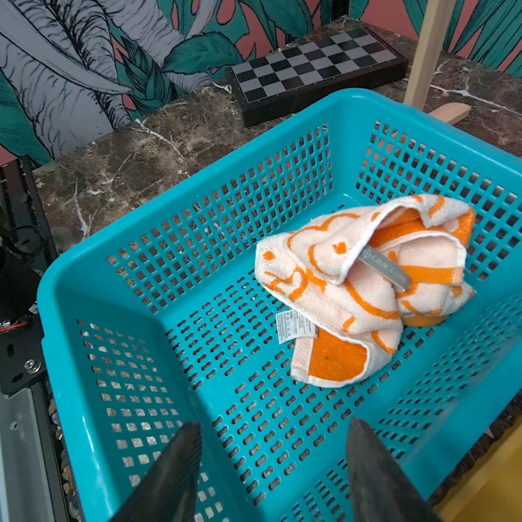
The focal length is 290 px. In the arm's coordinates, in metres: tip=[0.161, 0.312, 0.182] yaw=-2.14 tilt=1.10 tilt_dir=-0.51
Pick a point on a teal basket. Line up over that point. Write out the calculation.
Teal basket: at (71, 279)
Where the gripper would land: (294, 472)
Error right in the picture ≈ -0.168 m
Error up in the picture ≈ 0.114 m
Picture right, in the arm's axes = (cos(yaw), sin(yaw)) = (cos(-2.14), sin(-2.14)) = (-0.539, -0.842)
Picture up, in the arm's axes = (-sin(yaw), cos(yaw)) = (0.842, -0.539)
Move = error right × picture right + error up × picture up = -0.168 × (-0.539, -0.842) + 0.114 × (0.842, -0.539) = (0.187, 0.080) m
Target = tip + move = (0.161, 0.312) + (0.187, 0.080) = (0.348, 0.392) m
Length of the move = √(0.187² + 0.080²) = 0.203 m
Lined up to begin with (within 0.02 m)? 0.203 ≥ 0.02, so no
